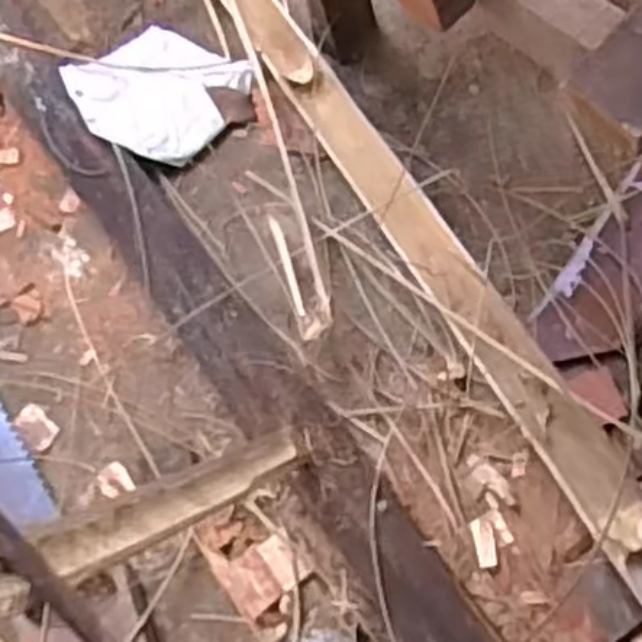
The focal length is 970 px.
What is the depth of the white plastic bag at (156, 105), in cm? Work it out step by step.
Edge pixels: (62, 65), (224, 131)
Real size ~ 16.8 cm
Apparent size = sqrt((224 - 62)**2 + (131 - 65)**2) = 175 px
Depth = focal length * real size / apparent size = 970 * 16.8 / 175 = 93.1 cm
